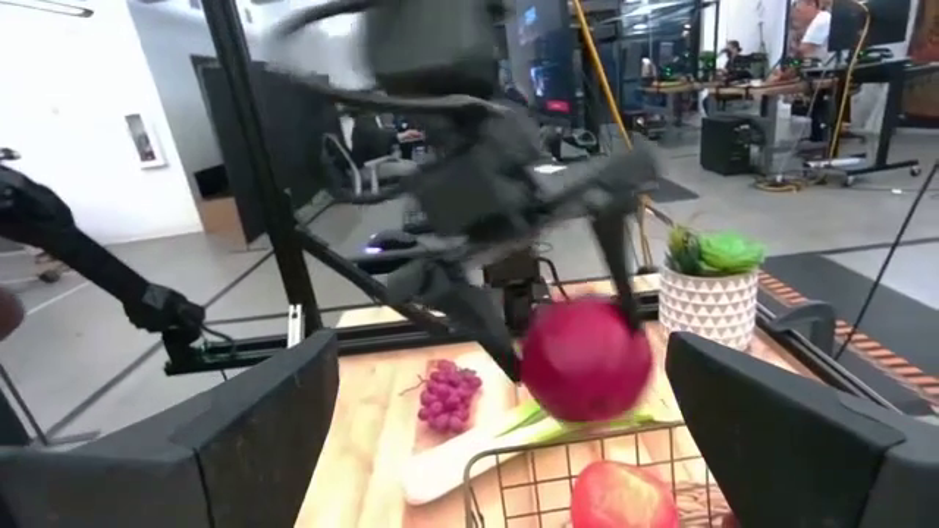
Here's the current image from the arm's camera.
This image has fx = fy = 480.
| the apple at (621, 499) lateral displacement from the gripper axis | right: 3.8 inches |
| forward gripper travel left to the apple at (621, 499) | 6.0 inches |
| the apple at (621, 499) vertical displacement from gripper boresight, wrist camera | down: 8.2 inches |
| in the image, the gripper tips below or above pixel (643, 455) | above |
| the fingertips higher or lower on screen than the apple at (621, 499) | higher |
